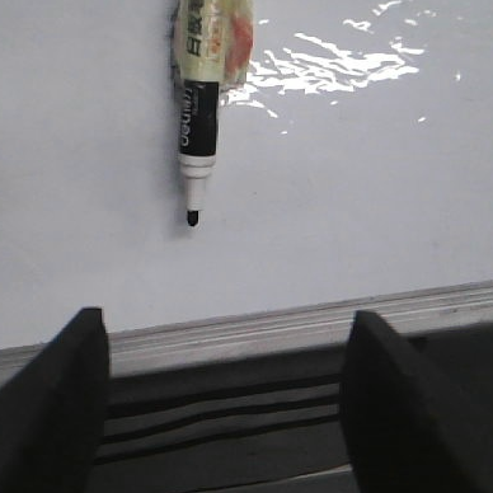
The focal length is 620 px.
axial distance tip to the marker seen at [202, 47] (inches): 4.9
forward gap from the jaw tips along the gripper's pointing direction to the whiteboard seen at [425, 134] (inches): 5.9
planar fingertip move to the marker seen at [202, 47] (inches): left 0.3, up 1.5
the whiteboard seen at [425, 134] horizontal side vs hand: right
